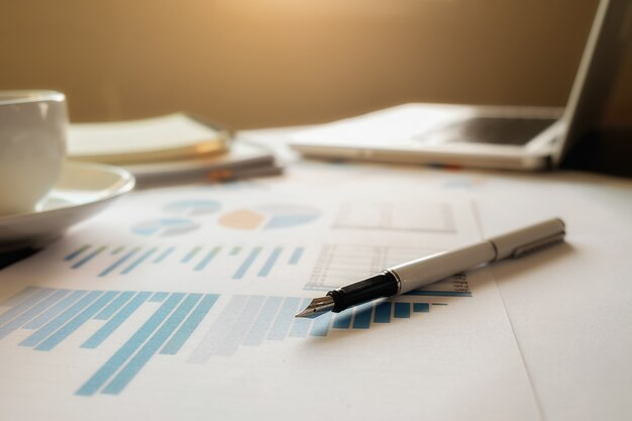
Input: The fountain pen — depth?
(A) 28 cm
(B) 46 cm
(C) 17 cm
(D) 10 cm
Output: (B)
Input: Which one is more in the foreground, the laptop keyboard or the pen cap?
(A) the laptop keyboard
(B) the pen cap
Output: (B)
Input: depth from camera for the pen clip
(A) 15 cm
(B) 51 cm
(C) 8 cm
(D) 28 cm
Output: (B)
